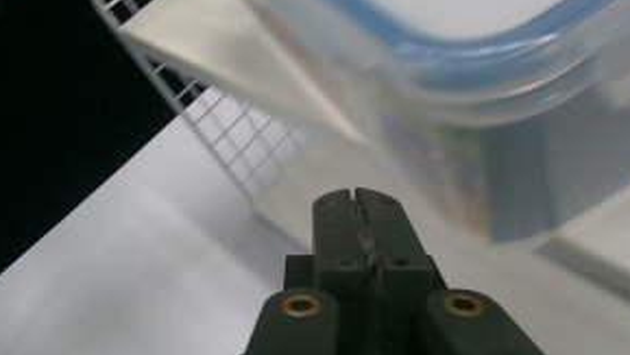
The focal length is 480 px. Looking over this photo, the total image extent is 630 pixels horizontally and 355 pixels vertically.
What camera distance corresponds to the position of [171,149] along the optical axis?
1.803 feet

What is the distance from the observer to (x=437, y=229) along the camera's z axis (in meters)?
0.358

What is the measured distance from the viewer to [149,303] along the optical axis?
0.420m

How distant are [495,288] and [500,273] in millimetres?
12

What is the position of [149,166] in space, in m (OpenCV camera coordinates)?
(-0.191, -0.012, 0.546)

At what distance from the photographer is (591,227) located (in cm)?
31.8

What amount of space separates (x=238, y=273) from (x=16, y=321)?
250 mm

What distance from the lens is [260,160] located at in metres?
0.483

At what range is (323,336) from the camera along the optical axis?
6.4cm

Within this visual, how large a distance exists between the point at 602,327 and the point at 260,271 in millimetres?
250

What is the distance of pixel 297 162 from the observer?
0.456m

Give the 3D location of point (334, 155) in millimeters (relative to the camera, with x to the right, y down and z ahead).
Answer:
(18, -20, 445)

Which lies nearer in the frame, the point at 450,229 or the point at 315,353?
the point at 315,353

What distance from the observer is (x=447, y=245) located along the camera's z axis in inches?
13.66

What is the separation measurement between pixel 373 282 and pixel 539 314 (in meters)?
0.260

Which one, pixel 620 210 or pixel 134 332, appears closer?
pixel 620 210

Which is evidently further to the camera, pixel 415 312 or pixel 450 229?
pixel 450 229
